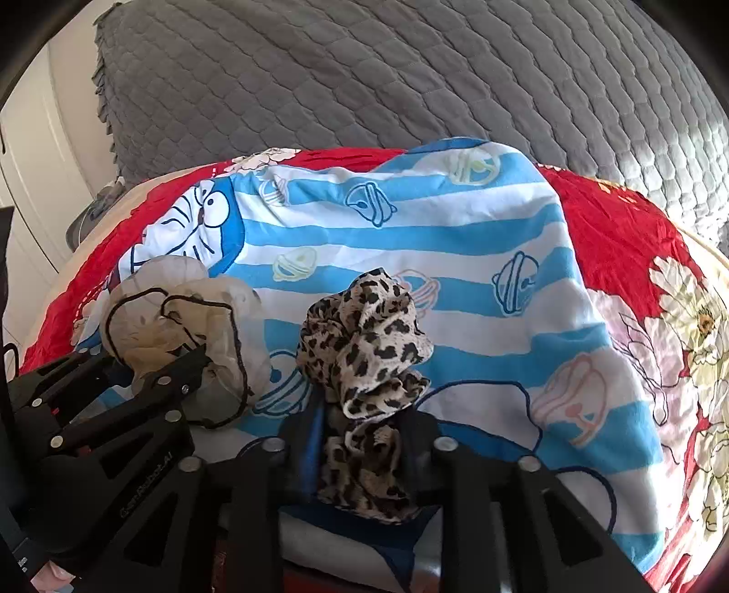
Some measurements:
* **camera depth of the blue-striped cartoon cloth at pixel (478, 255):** 16.5 cm.
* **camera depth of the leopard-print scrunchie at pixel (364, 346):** 9.4 cm.
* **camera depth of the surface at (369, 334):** 9.6 cm.
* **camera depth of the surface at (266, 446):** 7.4 cm.
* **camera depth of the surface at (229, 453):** 11.5 cm.
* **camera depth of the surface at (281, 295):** 17.5 cm.
